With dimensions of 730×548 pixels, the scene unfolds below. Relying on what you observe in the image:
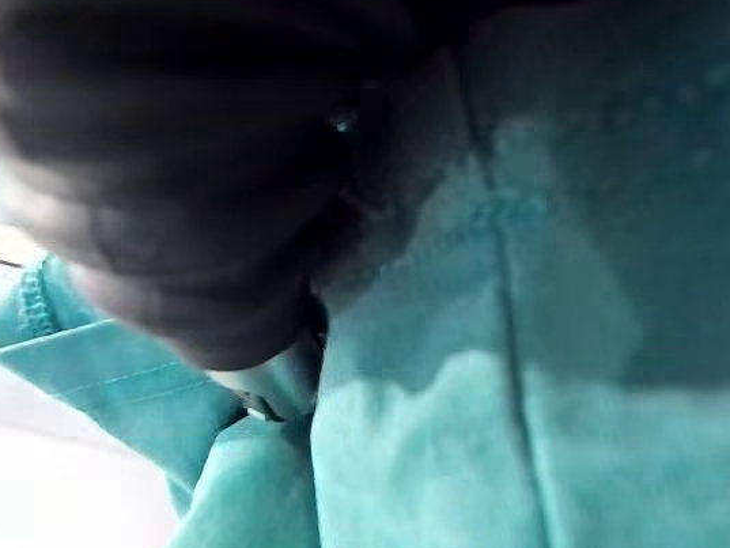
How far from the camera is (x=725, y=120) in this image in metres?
0.071

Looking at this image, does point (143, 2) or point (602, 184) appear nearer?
point (143, 2)

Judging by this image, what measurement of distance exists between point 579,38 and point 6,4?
85mm

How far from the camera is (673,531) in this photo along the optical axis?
6.6cm

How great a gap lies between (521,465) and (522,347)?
2.2 cm

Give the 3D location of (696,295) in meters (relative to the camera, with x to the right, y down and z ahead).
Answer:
(0.055, 0.004, 0.072)

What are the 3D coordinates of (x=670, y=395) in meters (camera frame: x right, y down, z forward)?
(0.050, 0.020, 0.070)

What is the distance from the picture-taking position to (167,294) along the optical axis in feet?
0.296

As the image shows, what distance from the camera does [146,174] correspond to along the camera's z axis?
7.1cm

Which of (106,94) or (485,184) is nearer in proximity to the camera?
(106,94)

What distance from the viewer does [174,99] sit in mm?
65

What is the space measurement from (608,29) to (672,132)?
0.069 feet

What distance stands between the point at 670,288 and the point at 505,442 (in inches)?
1.53

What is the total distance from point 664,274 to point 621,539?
0.147ft

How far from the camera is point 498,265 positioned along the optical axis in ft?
0.295

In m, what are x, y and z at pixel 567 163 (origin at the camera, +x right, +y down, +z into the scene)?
(0.038, -0.020, 0.082)

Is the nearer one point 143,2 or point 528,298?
point 143,2

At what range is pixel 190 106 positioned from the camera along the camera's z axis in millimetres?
67

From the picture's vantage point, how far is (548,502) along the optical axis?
0.073 meters

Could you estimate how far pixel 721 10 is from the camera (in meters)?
0.070

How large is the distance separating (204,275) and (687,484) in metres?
0.094
